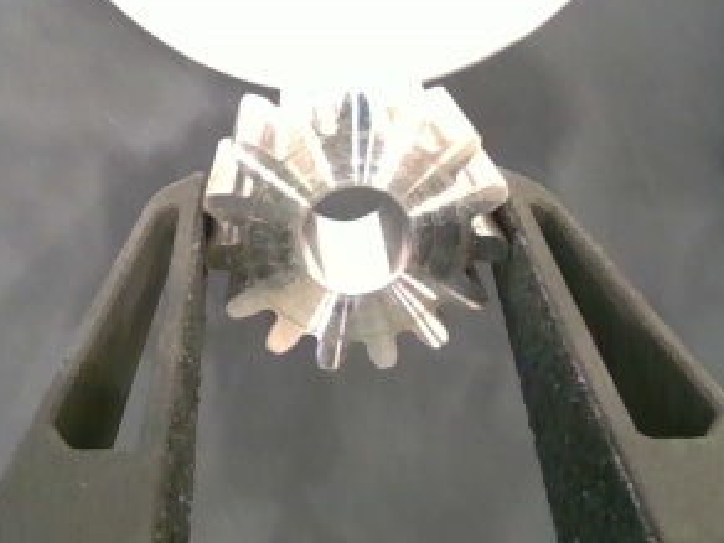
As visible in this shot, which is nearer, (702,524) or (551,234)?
(702,524)

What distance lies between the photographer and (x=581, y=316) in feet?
0.331

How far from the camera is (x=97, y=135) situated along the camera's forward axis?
0.188 metres

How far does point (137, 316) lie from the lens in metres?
0.094

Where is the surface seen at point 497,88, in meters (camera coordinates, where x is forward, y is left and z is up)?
(0.187, -0.030, 0.042)

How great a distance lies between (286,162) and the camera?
0.103m

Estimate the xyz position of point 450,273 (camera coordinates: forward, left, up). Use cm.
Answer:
(11.1, -1.2, 0.0)

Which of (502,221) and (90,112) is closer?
(502,221)

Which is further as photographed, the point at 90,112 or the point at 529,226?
the point at 90,112

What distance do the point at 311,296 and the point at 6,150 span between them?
116 millimetres

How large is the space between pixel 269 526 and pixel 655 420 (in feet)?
0.550

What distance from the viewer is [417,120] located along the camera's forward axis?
0.340 ft

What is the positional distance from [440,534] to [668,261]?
100 mm

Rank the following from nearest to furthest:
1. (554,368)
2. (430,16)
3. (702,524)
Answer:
(702,524) < (554,368) < (430,16)

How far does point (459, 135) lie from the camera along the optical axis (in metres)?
0.104

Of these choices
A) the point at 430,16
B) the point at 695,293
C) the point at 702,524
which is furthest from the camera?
the point at 695,293

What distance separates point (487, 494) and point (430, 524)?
0.019 meters

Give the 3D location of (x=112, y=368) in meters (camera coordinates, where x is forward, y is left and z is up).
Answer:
(0.088, 0.028, -0.011)

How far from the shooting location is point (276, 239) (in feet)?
0.351

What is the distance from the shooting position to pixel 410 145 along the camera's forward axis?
0.339 feet

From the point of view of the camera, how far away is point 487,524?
0.237 metres

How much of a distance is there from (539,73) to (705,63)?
0.037 meters

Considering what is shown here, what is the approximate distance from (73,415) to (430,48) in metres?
0.123
